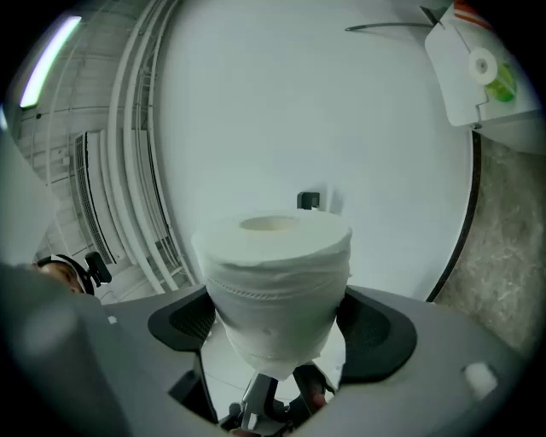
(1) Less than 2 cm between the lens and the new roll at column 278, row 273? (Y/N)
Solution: N
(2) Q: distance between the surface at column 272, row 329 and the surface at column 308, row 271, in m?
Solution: 0.036 m
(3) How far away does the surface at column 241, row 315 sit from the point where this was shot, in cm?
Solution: 5.1 cm
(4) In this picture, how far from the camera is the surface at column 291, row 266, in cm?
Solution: 4.3 cm
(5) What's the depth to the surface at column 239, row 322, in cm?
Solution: 5.3 cm
